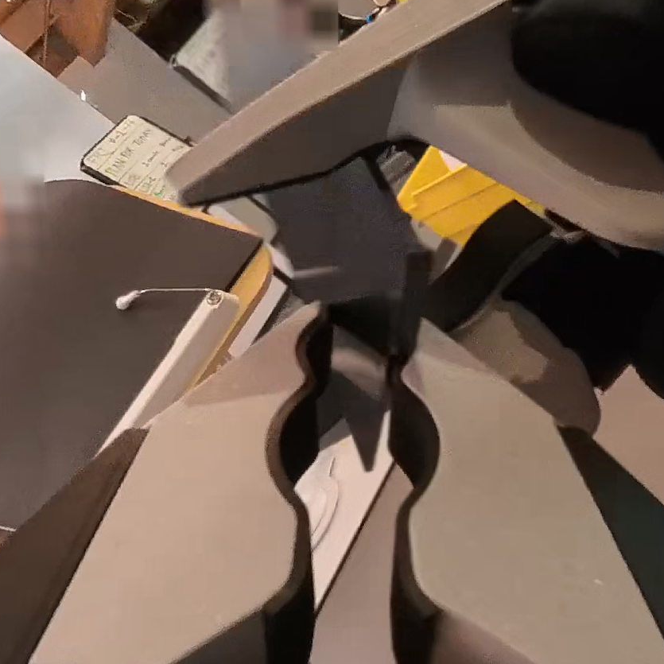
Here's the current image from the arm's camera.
[request] Tell me the distance between the camera and pixel (249,549). Use meters.
[reply] Looks like 0.07 metres.
[request] How far does the camera sit from pixel (84,256)? Use meters.
[reply] That's 0.56 metres.
[request] How far do you reckon pixel (138,603) is from pixel (223,572)? Use meters.
[reply] approx 0.01 metres
[request] Could you estimate how far pixel (563,53) is from the camera? Use meters.
[reply] About 0.10 metres.
